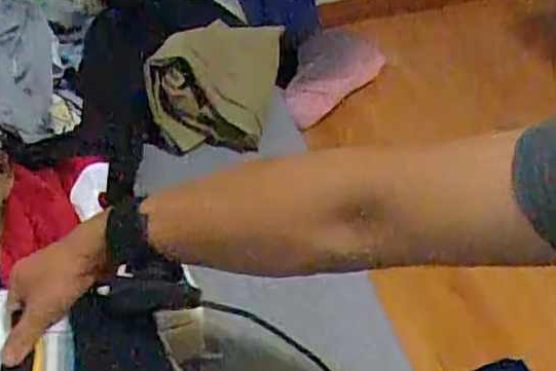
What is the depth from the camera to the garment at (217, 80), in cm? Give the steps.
Edge pixels: (143, 66), (279, 66)
Real size across the line of sight ≈ 17.5 cm
Size in pixels = 279 − 143 = 136 px
Focal length ≈ 700 px
Distance from the camera = focal length × real size ÷ size in pixels = 700 × 17.5 ÷ 136 = 90.1 cm
